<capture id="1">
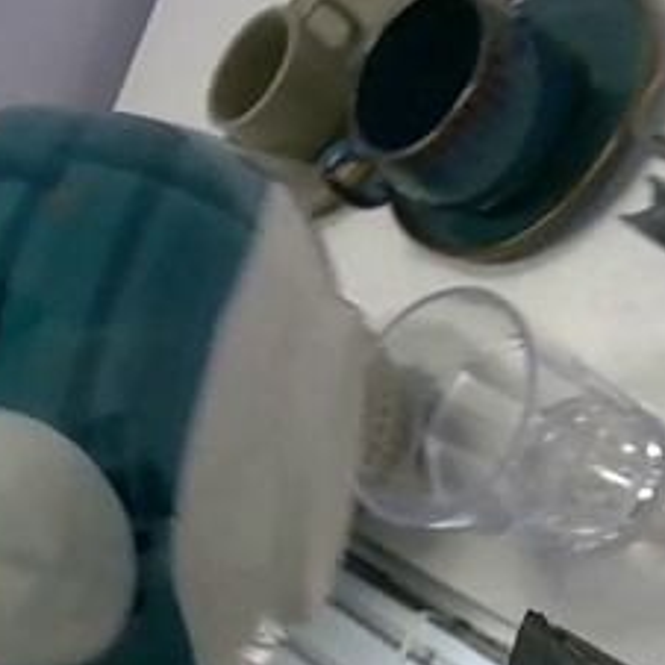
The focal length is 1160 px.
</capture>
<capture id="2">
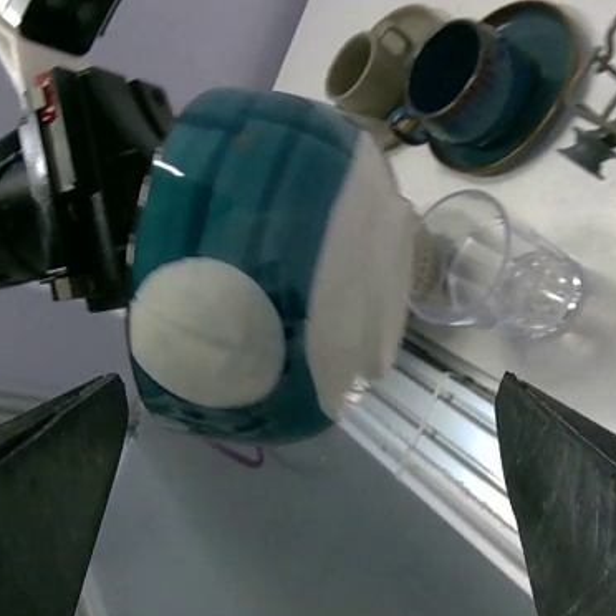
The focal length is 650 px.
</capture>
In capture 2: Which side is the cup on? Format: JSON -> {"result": "right"}
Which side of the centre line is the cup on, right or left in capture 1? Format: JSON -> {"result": "right"}
